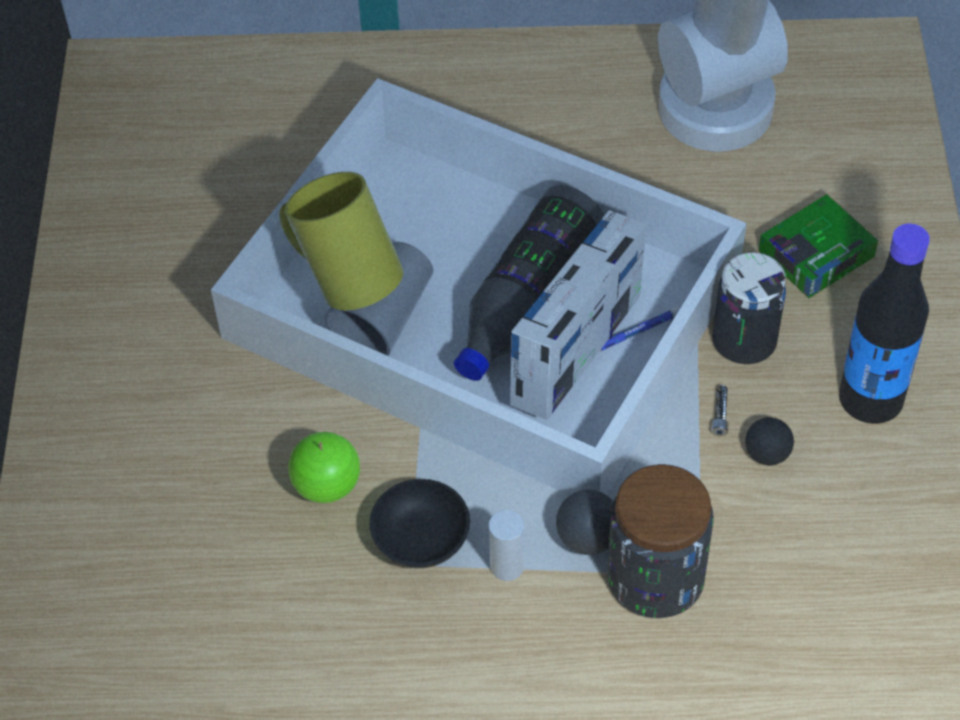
The camera sees the bowl seen at [419, 523] at a depth of 1.71 metres.
Comparing the point at [417, 186] with the point at [567, 583], the object at greater depth is the point at [417, 186].
The difference in camera distance, the point at [108, 99] minus the cylinder seen at [506, 545], is 0.39 metres.
Of the ball seen at [585, 521] and the point at [281, 115], the one farther from the camera is the point at [281, 115].
